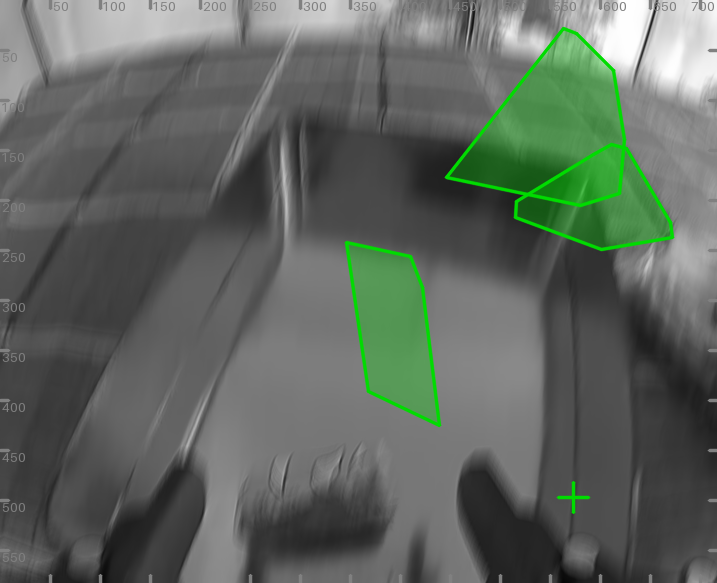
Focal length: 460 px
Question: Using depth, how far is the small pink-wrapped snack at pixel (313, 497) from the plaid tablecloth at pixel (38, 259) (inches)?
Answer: 9.3

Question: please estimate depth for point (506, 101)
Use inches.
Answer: 15.0

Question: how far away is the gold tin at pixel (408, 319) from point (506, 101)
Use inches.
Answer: 11.0

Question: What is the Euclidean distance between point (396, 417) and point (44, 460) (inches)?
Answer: 6.2

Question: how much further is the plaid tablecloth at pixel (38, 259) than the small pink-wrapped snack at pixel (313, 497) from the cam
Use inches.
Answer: 4.4

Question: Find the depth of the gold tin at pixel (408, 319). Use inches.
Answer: 8.4

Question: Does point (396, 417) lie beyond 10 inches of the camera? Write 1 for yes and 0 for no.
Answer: 0

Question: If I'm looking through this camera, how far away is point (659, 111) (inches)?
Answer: 17.0

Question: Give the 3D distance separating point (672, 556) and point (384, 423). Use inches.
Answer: 5.7

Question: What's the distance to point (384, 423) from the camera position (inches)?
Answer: 7.0

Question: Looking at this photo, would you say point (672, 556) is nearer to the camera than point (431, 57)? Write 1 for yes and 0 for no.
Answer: 1

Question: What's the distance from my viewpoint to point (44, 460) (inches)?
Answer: 6.1

